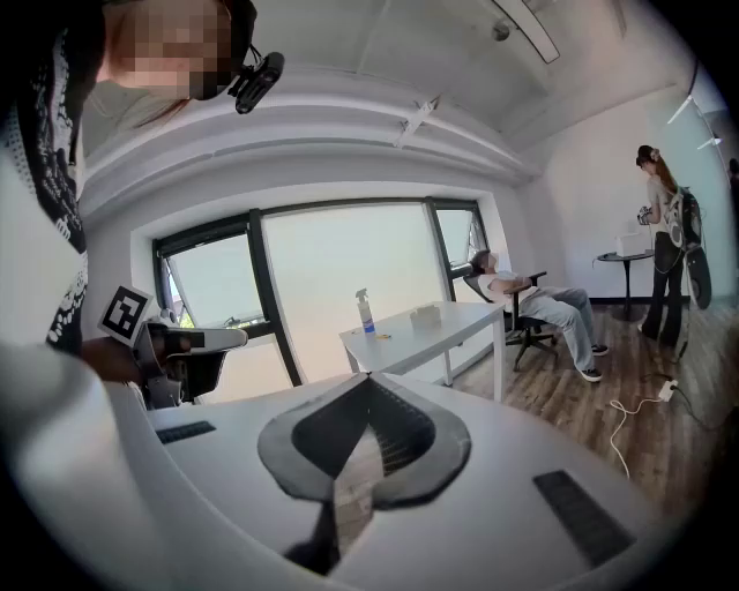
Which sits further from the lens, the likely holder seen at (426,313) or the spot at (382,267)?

Farther: the spot at (382,267)

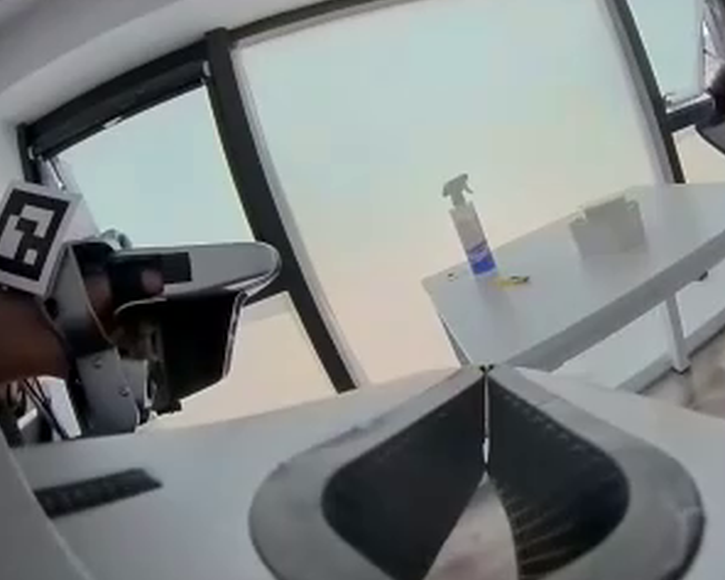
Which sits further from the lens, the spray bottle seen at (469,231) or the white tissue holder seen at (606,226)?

Farther: the spray bottle

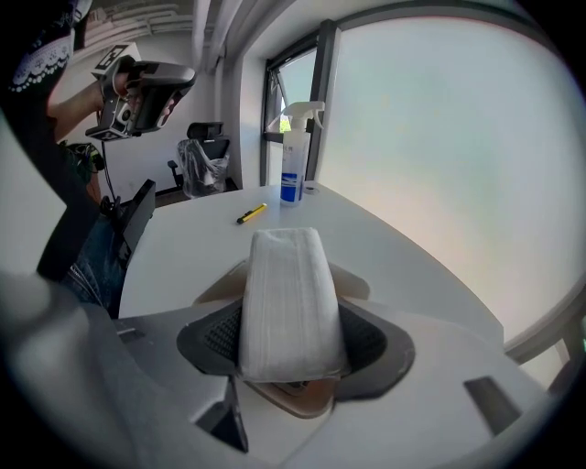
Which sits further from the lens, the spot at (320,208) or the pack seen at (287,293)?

Farther: the spot at (320,208)

